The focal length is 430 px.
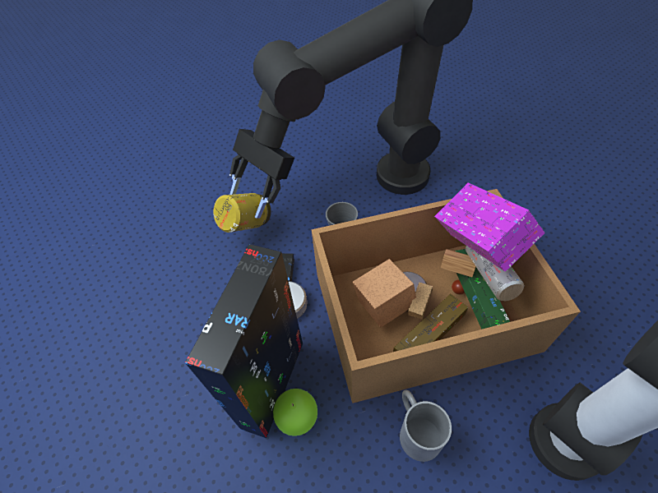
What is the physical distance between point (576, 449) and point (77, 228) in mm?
1188

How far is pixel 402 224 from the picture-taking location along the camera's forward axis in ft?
2.94

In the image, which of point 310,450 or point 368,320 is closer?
point 310,450

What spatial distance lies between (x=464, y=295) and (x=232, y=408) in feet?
1.78

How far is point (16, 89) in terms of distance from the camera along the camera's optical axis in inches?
60.08

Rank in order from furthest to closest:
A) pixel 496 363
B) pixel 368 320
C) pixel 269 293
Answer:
pixel 368 320, pixel 496 363, pixel 269 293

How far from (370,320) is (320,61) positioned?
1.747ft

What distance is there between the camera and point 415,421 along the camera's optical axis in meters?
0.79

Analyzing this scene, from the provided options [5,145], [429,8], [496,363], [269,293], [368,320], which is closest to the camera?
[269,293]

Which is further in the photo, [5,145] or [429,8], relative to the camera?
[5,145]

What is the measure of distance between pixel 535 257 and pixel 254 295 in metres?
0.53

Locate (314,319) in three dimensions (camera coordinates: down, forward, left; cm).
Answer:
(15.8, 92.5, 3.1)

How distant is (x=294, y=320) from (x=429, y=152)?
0.55m

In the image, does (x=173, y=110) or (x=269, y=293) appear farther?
(x=173, y=110)

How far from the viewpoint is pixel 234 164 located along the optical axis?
971 millimetres

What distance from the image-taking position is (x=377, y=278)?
852mm

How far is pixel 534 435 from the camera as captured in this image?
738mm

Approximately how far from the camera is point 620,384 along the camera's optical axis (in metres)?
0.54

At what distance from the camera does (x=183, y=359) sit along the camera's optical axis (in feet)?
2.90

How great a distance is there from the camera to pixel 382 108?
1.36m

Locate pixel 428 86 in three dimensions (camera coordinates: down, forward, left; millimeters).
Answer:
(-342, 913, -212)

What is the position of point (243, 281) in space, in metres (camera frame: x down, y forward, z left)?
(0.049, 0.602, 0.121)

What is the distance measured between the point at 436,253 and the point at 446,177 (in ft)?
0.87
